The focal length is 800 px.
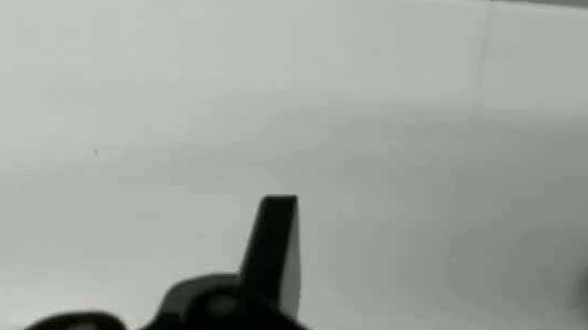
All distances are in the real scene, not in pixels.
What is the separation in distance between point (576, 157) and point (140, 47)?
7.34 inches

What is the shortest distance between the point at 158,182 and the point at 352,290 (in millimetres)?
102

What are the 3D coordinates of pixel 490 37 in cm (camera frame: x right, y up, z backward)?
(7.8, 5.1, -30.9)

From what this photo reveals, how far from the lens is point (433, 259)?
1.191 feet

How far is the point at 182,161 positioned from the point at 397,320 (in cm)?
12.7

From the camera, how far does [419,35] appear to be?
0.311m

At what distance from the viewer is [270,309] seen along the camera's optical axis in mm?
117

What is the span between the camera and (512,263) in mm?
360

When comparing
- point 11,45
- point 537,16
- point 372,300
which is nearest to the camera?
point 537,16

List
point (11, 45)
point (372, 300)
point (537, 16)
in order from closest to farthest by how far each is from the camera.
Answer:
point (537, 16) < point (11, 45) < point (372, 300)

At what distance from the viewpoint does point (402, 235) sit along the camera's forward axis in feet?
1.175

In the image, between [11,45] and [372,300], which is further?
[372,300]

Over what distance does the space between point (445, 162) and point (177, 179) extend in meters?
0.116

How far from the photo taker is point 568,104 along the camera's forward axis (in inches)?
12.56

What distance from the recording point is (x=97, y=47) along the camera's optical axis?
327 mm

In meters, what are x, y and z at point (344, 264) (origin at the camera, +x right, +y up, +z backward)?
(0.023, -0.045, -0.368)

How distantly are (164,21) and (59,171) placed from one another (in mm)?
87

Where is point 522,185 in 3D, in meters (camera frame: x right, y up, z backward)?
(0.099, -0.009, -0.340)

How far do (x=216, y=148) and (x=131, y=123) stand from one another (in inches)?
1.44

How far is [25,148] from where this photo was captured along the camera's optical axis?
1.160 ft

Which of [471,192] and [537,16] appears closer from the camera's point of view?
[537,16]

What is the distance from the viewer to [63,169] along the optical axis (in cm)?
35.7
